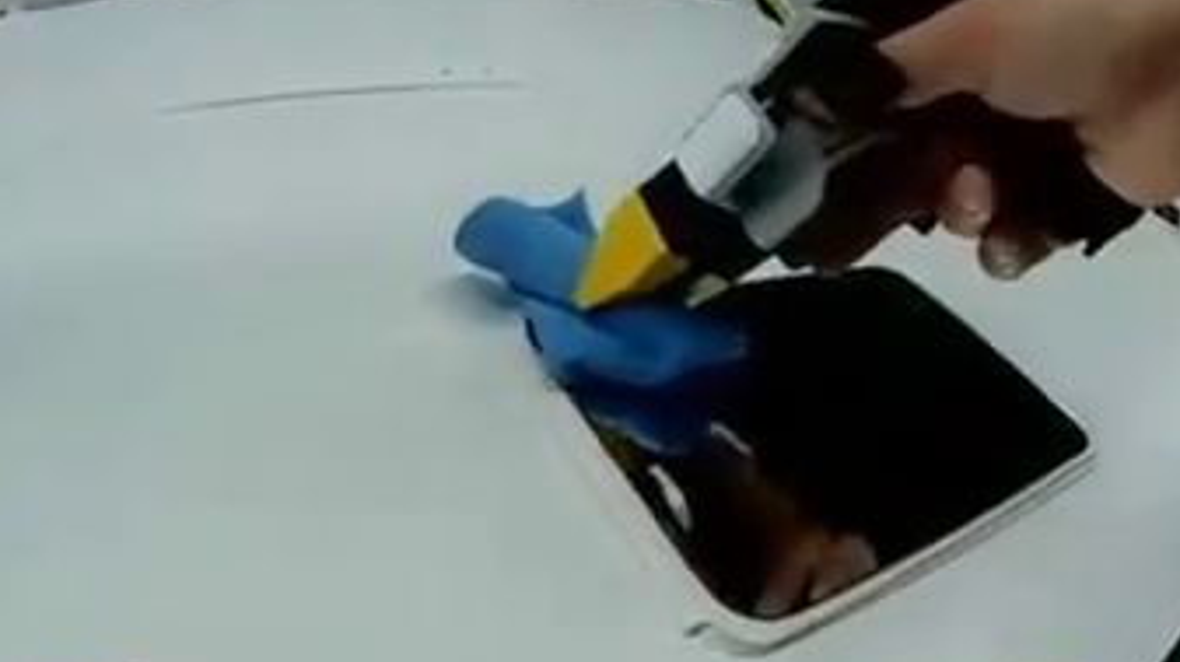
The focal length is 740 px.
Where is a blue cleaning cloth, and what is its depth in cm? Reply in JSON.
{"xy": [639, 366], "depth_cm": 26.5}
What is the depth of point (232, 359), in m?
0.279
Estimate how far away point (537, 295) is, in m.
0.287
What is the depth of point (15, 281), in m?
0.306
